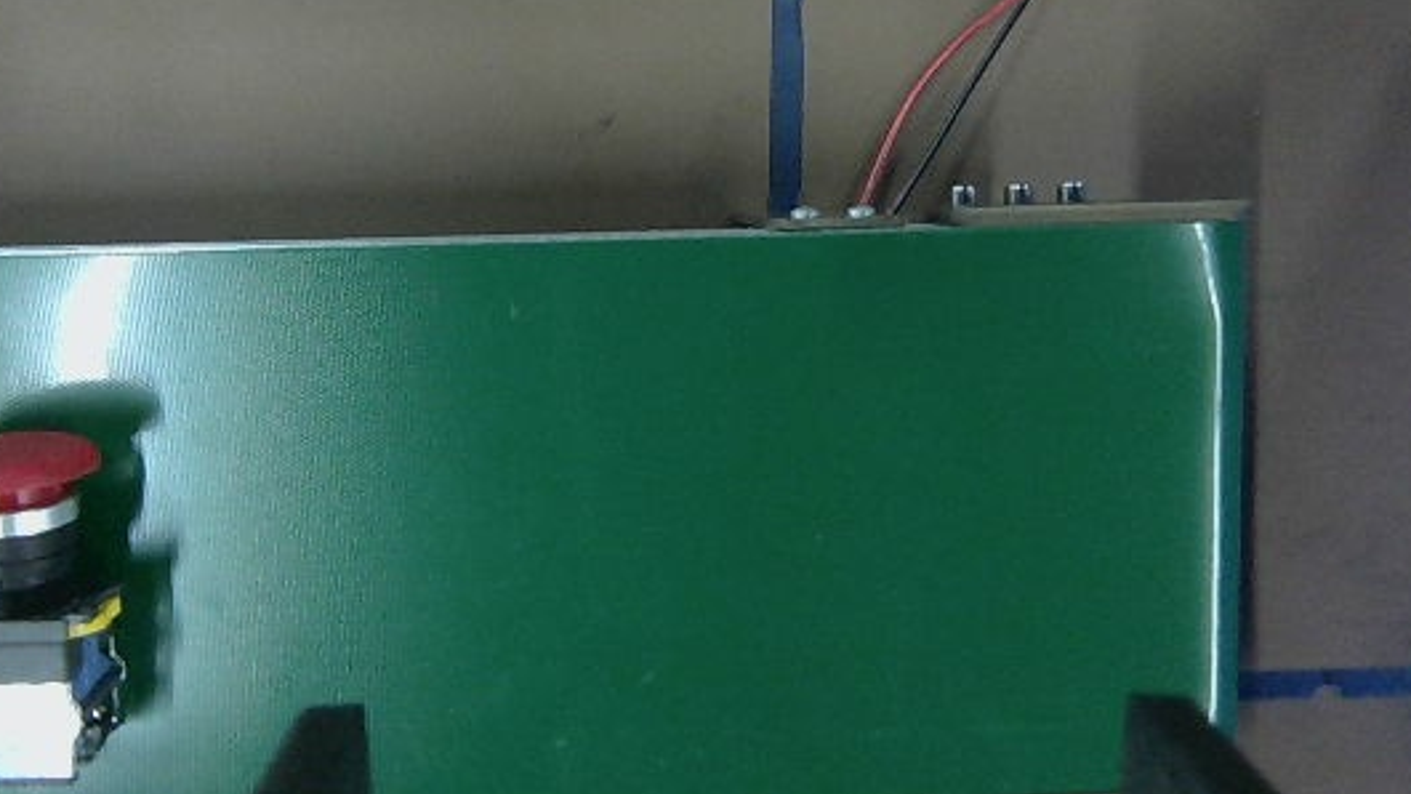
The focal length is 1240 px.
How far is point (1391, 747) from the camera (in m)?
0.407
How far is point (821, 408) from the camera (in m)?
0.312
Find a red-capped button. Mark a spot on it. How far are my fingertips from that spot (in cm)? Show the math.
Where the fingertips would meet: at (738, 732), depth ≈ 16.0 cm
Red-capped button: at (6, 470), depth ≈ 29.2 cm
Forward = object depth - fingertip depth = 29.2 - 16.0 = 13.2 cm
Right of the fingertips ≈ -16.3 cm
Down from the fingertips ≈ -1.4 cm
Straight-line distance = sqrt(forward^2 + right^2 + down^2) = sqrt(13.2^2 + (-16.3)^2 + (-1.4)^2) = 21.0 cm
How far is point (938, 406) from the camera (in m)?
0.313
